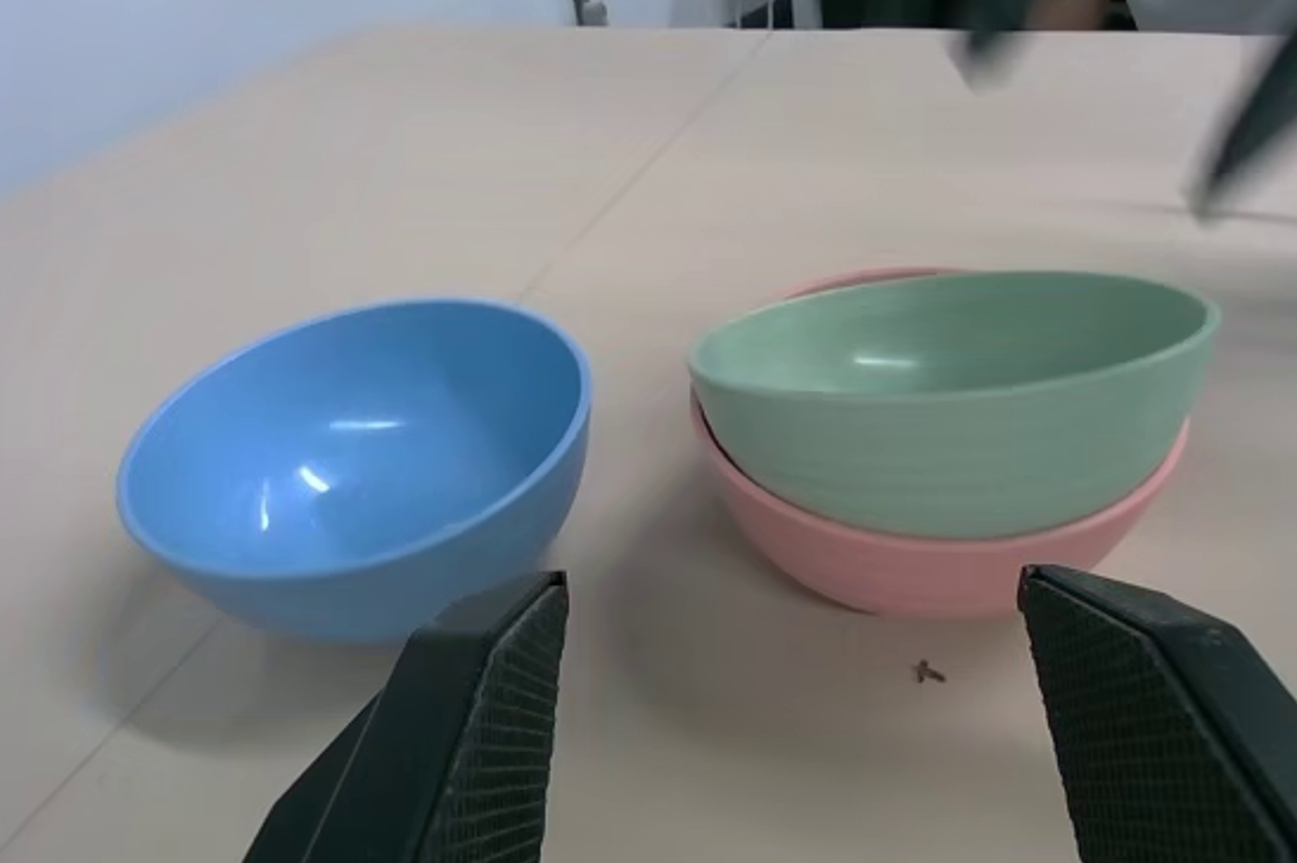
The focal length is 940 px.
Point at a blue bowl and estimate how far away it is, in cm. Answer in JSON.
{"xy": [359, 461], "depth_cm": 33.4}
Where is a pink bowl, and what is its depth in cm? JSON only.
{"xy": [947, 567], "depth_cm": 22.8}
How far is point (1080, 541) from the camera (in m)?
0.226
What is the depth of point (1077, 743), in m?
0.090
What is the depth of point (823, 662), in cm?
25.8
